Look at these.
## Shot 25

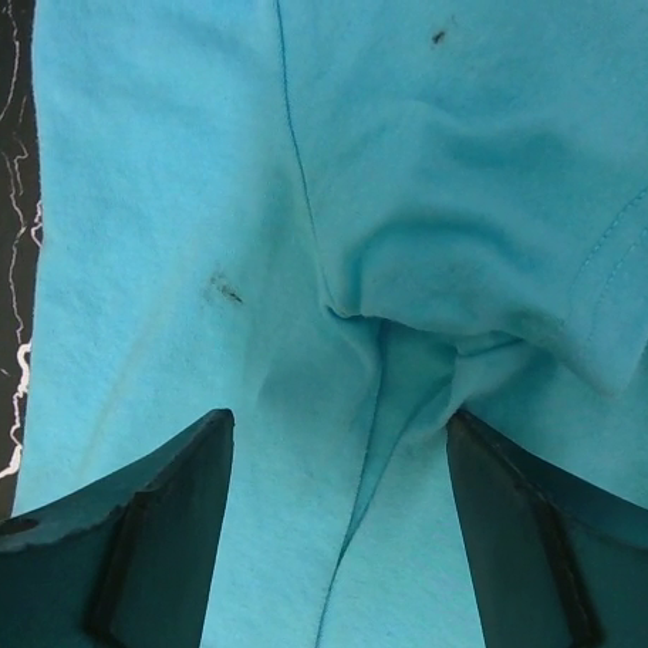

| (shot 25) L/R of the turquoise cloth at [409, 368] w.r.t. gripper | right |
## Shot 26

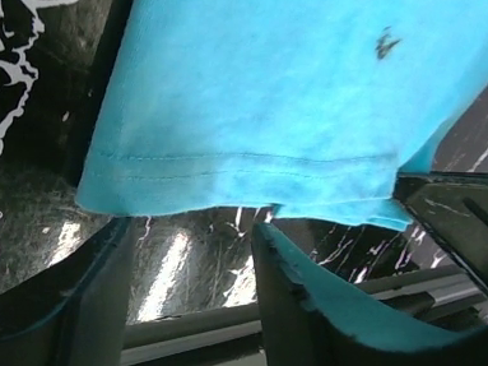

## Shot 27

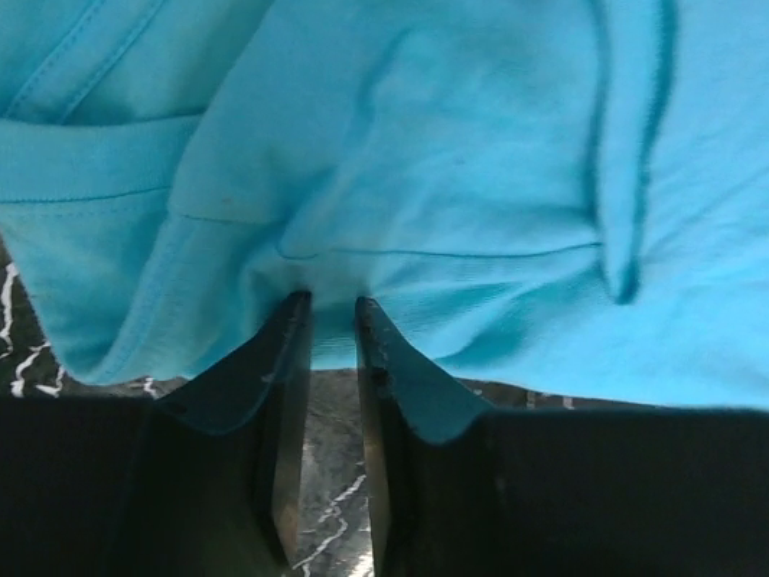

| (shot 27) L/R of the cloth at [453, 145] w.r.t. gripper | right |
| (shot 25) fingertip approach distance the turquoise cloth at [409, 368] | 0.4 inches |
